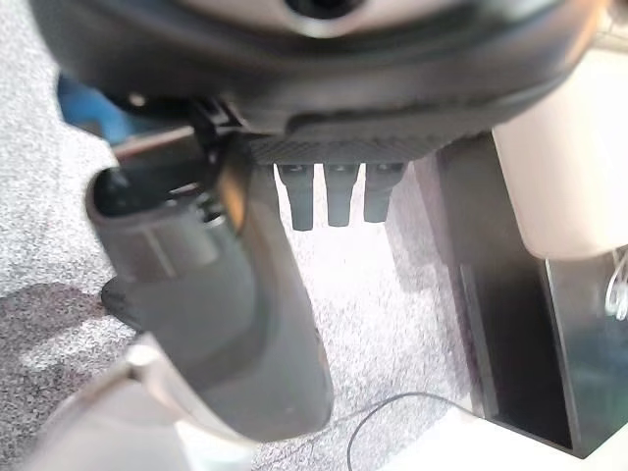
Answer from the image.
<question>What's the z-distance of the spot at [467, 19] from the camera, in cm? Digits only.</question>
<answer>4.1</answer>
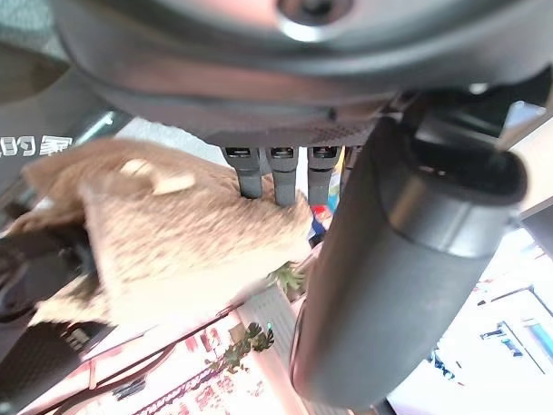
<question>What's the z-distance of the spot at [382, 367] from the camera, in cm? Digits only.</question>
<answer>7.1</answer>
